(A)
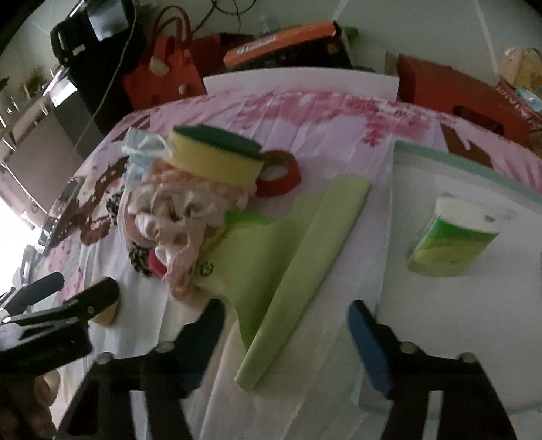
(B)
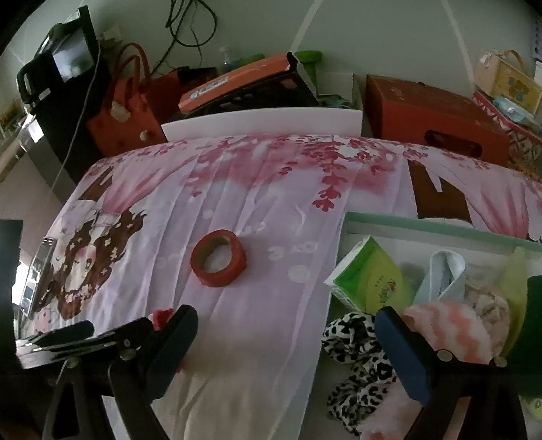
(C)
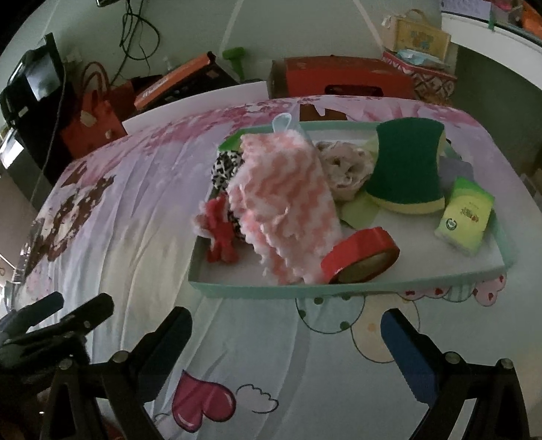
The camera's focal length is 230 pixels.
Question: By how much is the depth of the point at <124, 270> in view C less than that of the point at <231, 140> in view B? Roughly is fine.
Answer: 168 mm

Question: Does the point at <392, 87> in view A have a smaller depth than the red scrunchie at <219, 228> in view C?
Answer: No

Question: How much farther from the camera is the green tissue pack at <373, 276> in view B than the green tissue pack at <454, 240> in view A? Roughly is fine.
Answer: 36 mm

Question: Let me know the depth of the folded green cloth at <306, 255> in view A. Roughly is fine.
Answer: 164 mm

